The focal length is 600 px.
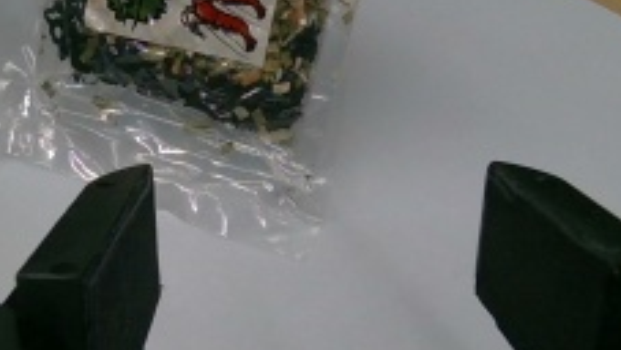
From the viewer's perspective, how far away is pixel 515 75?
378 mm

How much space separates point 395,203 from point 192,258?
0.334 feet

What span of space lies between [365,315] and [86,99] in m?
0.202

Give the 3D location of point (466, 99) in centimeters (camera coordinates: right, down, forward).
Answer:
(9.1, -4.5, 35.8)

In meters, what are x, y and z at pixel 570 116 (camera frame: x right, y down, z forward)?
(0.149, -0.034, 0.353)

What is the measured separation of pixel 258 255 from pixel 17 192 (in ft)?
0.422

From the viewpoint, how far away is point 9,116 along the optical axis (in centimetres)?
33.1

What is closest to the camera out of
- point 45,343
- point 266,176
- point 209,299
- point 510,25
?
point 45,343

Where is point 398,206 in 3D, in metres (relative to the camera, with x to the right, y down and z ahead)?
(0.042, 0.015, 0.296)

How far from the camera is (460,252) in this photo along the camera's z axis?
278mm

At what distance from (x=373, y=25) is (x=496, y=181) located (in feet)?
1.096

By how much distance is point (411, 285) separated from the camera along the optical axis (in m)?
0.264

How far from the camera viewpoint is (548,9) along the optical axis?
437 millimetres

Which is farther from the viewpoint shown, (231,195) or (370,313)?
(231,195)

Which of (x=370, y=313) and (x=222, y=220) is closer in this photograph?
(x=370, y=313)

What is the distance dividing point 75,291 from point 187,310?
0.622 ft

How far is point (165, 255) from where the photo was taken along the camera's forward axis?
10.56 inches

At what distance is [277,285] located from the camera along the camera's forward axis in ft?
0.852

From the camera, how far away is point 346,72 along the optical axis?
0.373 metres

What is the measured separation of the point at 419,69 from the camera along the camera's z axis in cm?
37.8

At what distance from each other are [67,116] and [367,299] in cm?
20.1

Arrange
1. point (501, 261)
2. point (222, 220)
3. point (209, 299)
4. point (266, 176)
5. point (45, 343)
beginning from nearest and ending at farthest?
point (45, 343) < point (501, 261) < point (209, 299) < point (222, 220) < point (266, 176)

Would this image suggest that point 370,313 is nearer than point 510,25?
Yes
